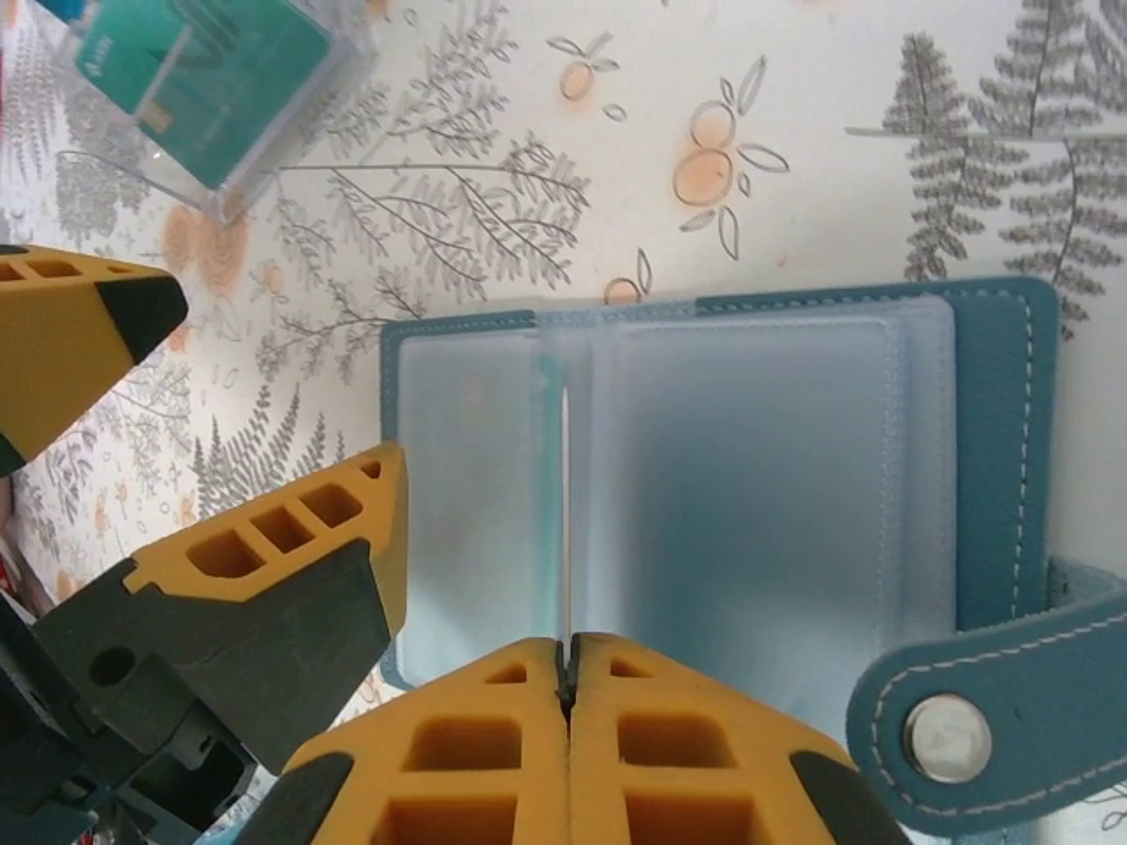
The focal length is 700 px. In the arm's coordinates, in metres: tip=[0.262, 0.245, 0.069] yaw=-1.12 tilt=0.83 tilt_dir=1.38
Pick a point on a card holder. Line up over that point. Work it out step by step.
Card holder: at (987, 440)
Where the gripper would land: (737, 603)
Gap right in the image ≈ 0.041 m
Gap up in the image ≈ 0.030 m
Image right, in the arm's axes = (cos(yaw), sin(yaw)) = (cos(-1.12), sin(-1.12)) = (0.436, -0.900)
Image up, in the arm's axes = (-sin(yaw), cos(yaw)) = (0.900, 0.436)
Move = gap right × image right + gap up × image up = 0.041 × (0.436, -0.900) + 0.030 × (0.900, 0.436) = (0.045, -0.024) m
New position = tip + move = (0.262, 0.245) + (0.045, -0.024) = (0.307, 0.221) m
Length of the move = √(0.045² + (-0.024)²) = 0.051 m
Lined up before the move (within 0.02 m)? 0.051 ≥ 0.02, so no
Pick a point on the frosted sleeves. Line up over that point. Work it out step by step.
Frosted sleeves: at (758, 476)
Where the gripper would land: (737, 603)
Gap right in the image ≈ 0.005 m
Gap up in the image ≈ 0.023 m
Image right, in the arm's axes = (cos(yaw), sin(yaw)) = (cos(-1.12), sin(-1.12)) = (0.436, -0.900)
Image up, in the arm's axes = (-sin(yaw), cos(yaw)) = (0.900, 0.436)
Move = gap right × image right + gap up × image up = 0.005 × (0.436, -0.900) + 0.023 × (0.900, 0.436) = (0.023, 0.006) m
New position = tip + move = (0.262, 0.245) + (0.023, 0.006) = (0.285, 0.251) m
Length of the move = √(0.023² + 0.006²) = 0.024 m
Lined up before the move (within 0.02 m)? 0.024 ≥ 0.02, so no
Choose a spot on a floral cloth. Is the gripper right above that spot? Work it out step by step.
Floral cloth: at (1057, 159)
Where the gripper would land: (737, 603)
Gap right in the image ≈ 0.049 m
Gap up in the image ≈ 0.072 m
Image right, in the arm's axes = (cos(yaw), sin(yaw)) = (cos(-1.12), sin(-1.12)) = (0.436, -0.900)
Image up, in the arm's axes = (-sin(yaw), cos(yaw)) = (0.900, 0.436)
Move = gap right × image right + gap up × image up = 0.049 × (0.436, -0.900) + 0.072 × (0.900, 0.436) = (0.086, -0.013) m
New position = tip + move = (0.262, 0.245) + (0.086, -0.013) = (0.348, 0.232) m
Length of the move = √(0.086² + (-0.013)²) = 0.087 m
Lined up (within 0.02 m)? 0.087 ≥ 0.02, so no
